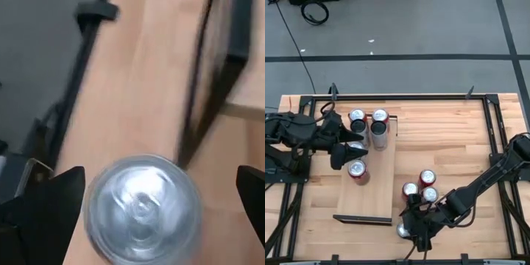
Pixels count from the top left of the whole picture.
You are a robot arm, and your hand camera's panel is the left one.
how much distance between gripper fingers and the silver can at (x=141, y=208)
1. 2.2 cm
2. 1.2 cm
1
